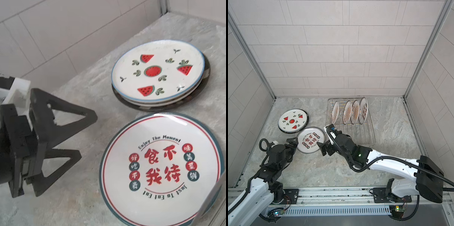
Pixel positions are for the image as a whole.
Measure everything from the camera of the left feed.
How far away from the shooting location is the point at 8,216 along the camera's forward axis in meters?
0.388

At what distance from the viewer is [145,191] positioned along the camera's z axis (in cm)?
31.9

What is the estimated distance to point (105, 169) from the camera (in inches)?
13.99

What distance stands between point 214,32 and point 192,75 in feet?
0.741

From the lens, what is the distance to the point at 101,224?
12.66 inches

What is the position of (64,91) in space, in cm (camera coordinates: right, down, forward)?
(-11.8, -5.1, 57.9)

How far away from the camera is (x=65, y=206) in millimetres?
361

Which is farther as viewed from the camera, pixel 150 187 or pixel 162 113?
pixel 162 113

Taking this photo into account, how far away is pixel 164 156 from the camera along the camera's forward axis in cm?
34.9

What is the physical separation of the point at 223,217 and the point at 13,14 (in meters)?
0.576

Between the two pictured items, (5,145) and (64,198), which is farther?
(64,198)

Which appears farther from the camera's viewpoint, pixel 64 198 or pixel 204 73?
pixel 204 73

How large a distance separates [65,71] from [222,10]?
492 millimetres

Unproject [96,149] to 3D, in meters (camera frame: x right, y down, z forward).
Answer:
(-0.027, 0.067, 0.415)

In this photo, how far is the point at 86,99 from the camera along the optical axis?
528 millimetres

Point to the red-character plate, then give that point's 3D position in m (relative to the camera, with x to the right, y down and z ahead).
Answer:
(161, 171), at (0.079, 0.089, 0.332)

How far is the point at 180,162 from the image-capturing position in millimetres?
331

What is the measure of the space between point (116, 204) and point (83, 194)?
0.077 m
